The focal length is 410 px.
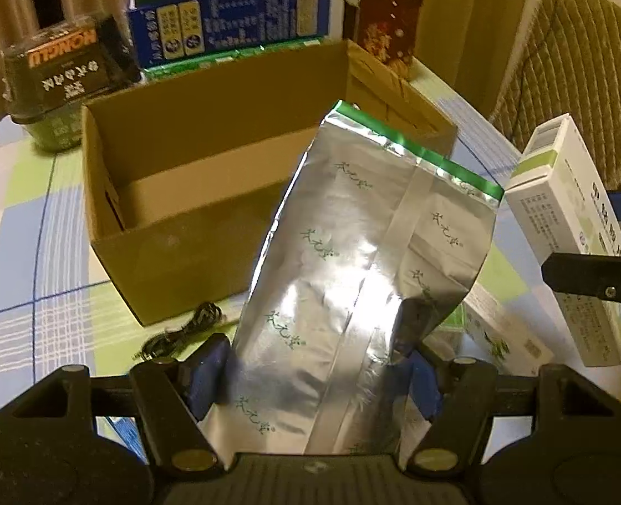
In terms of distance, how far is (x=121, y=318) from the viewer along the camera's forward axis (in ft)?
1.320

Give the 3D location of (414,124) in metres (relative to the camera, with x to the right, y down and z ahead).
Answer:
(0.119, -0.146, 0.446)

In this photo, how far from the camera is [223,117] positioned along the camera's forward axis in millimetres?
509

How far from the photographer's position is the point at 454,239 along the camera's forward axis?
139mm

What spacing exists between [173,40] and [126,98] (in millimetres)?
149

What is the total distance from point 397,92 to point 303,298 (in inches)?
15.32

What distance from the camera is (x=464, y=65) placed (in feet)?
3.384

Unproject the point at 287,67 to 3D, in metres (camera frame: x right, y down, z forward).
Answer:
(-0.031, -0.239, 0.497)

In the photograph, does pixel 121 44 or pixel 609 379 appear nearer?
pixel 609 379

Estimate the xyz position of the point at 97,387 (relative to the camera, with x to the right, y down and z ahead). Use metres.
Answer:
(-0.049, 0.031, 0.082)

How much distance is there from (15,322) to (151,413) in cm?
44.2

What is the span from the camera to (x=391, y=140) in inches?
5.77

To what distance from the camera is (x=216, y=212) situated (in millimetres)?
319

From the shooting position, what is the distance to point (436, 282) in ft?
0.444

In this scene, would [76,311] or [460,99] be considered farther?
[460,99]

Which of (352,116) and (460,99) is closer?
(352,116)

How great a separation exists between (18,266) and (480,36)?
46.33 inches

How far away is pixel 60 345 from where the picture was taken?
0.376 meters

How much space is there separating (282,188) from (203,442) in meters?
0.280

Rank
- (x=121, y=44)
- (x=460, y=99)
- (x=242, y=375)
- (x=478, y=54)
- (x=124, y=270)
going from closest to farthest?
(x=242, y=375), (x=124, y=270), (x=121, y=44), (x=460, y=99), (x=478, y=54)

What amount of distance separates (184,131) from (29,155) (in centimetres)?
31.8

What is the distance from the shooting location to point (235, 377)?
128mm

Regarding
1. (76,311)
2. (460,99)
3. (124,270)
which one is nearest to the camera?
(124,270)
